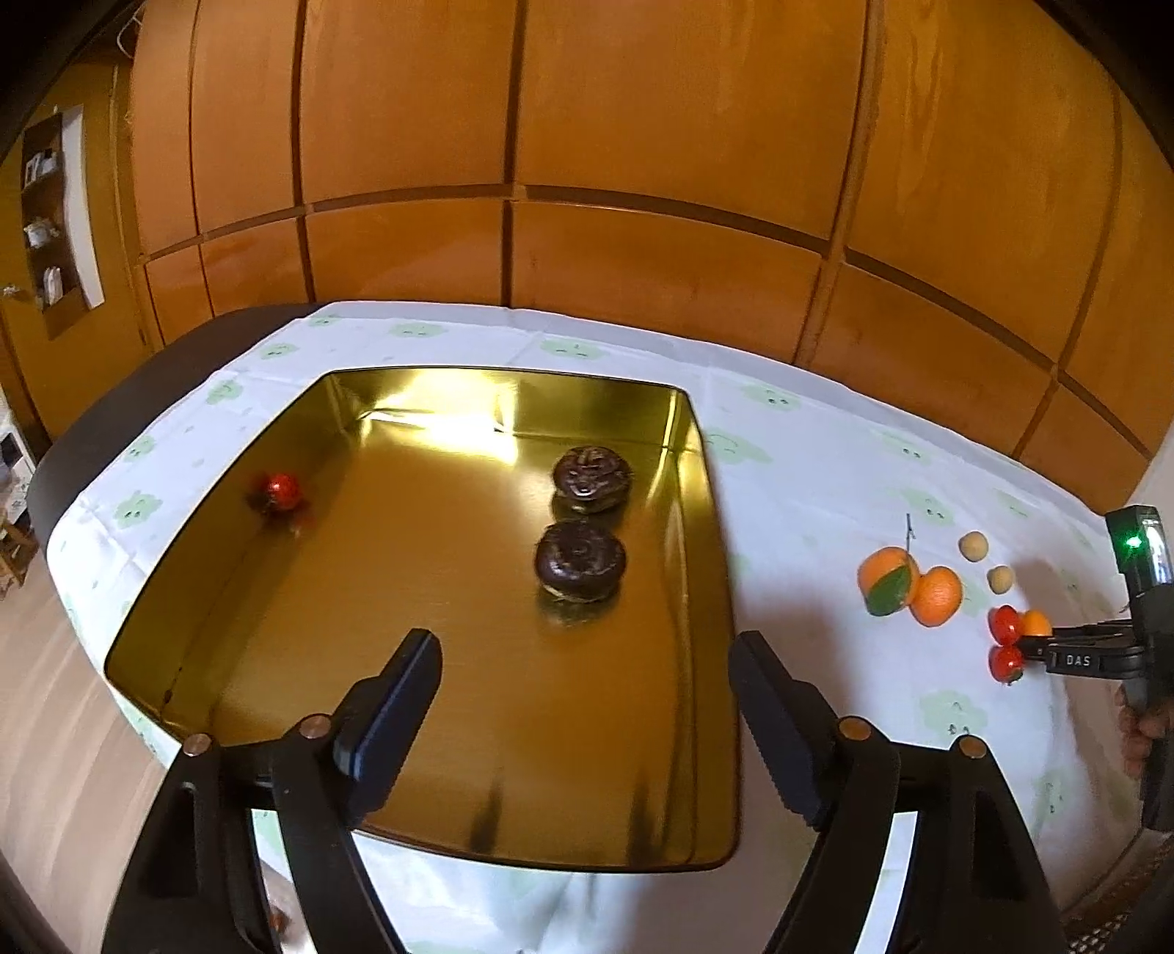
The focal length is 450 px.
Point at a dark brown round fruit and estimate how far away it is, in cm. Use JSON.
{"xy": [580, 561], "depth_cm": 21.2}
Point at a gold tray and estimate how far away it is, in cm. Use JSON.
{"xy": [577, 740], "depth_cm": 17.7}
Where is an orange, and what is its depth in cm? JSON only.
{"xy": [939, 591], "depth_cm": 21.5}
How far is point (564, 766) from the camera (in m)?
0.168
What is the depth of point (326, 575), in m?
0.224
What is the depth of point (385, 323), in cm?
48.7
